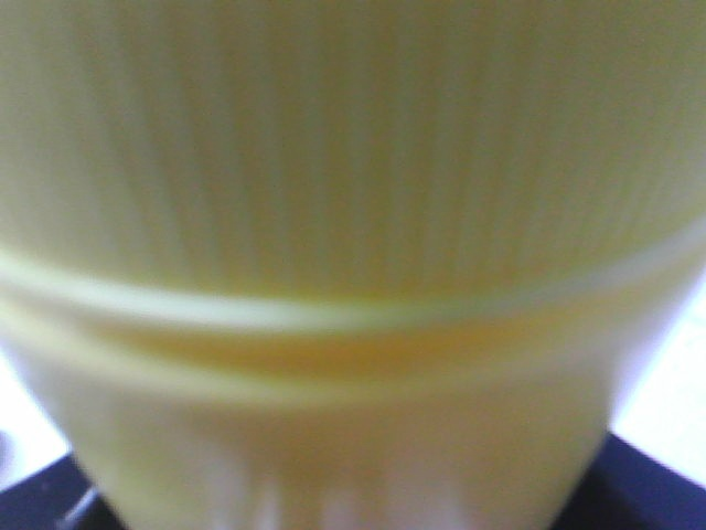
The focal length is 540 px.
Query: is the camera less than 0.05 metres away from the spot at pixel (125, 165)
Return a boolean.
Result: False
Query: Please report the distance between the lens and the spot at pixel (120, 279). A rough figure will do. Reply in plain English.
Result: The spot at pixel (120, 279) sits about 0.07 metres away.
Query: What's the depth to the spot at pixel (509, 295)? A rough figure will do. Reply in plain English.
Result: Roughly 0.08 metres.
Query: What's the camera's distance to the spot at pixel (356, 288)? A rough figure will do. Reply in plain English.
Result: 0.07 metres or so.
